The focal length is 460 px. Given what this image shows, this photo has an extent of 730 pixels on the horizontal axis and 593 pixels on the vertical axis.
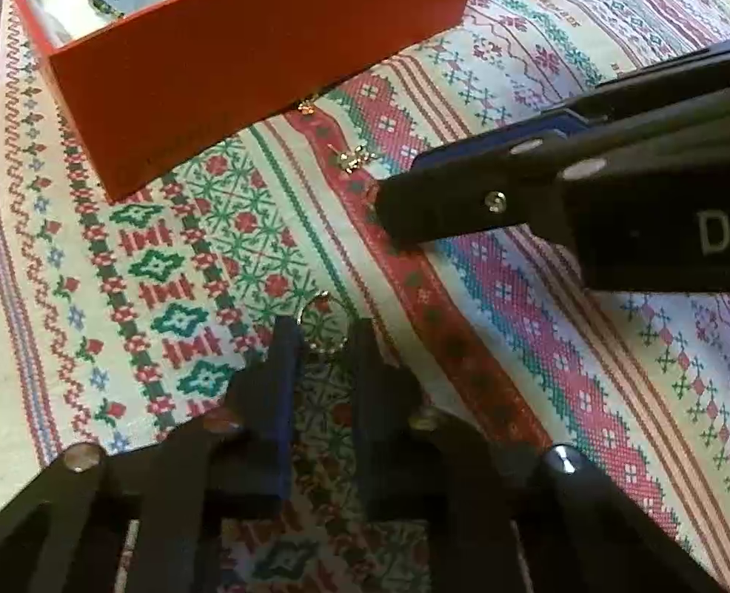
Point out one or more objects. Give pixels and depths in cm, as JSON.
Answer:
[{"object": "red box", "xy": [266, 65], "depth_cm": 12.7}, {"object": "small gold earring", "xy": [355, 158], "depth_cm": 14.8}]

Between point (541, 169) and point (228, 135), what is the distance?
0.364 ft

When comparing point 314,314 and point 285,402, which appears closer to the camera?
point 285,402

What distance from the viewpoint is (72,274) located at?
4.48 inches

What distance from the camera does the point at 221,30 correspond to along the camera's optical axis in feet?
0.339

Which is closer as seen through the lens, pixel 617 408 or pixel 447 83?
pixel 617 408

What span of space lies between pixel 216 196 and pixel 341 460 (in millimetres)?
86

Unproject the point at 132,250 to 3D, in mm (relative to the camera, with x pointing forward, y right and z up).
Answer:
(121, -68, 12)

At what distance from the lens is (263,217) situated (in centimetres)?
13.4

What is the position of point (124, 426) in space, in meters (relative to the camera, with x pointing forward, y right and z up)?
(0.102, -0.060, -0.035)

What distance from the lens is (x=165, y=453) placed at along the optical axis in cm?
7.1

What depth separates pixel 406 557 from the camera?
10.1 centimetres

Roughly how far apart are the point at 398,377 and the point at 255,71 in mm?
100

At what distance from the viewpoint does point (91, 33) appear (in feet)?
0.253

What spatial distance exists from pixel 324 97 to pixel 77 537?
0.513 feet

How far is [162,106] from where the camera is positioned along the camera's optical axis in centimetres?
11.0

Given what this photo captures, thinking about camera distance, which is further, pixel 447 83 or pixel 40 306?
pixel 447 83

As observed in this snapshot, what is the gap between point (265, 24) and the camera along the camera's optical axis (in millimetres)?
113
